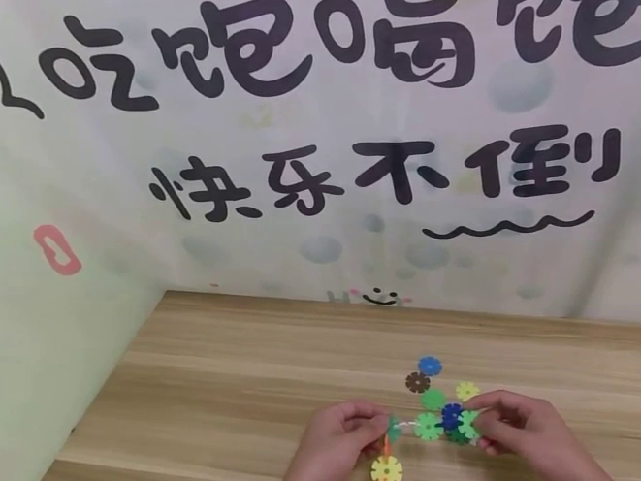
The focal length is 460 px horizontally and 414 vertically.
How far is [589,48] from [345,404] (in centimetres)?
46.7

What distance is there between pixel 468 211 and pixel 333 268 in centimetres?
23.3

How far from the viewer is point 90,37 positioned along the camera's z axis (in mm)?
461

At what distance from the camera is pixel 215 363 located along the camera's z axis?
70.5 centimetres

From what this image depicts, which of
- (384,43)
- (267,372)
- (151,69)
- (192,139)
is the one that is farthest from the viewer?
(267,372)

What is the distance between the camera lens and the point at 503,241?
1.911 feet

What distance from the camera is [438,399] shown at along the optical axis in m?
0.615

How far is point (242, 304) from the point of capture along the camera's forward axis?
0.800 metres

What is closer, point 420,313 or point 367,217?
point 367,217

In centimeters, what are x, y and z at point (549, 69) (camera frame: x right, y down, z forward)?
(21.1, -17.3, 40.4)

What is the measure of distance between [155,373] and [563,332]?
23.82 inches

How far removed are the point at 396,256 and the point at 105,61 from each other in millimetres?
433

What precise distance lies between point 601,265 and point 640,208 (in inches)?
4.72

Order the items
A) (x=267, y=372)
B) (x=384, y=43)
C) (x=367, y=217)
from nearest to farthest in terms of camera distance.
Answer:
(x=384, y=43) → (x=367, y=217) → (x=267, y=372)

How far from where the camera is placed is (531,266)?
2.023ft

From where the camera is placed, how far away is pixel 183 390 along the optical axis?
2.219 feet

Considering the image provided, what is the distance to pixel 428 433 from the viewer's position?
1.683 ft

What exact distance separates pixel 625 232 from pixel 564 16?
32.5cm

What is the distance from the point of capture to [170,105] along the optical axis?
505 millimetres

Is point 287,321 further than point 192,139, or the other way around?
point 287,321

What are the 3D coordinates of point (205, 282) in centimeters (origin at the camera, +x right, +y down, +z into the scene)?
(-18.7, 7.4, 77.6)

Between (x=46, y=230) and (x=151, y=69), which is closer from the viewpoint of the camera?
(x=151, y=69)

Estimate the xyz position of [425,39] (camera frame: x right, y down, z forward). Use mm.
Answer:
(98, -205, 413)
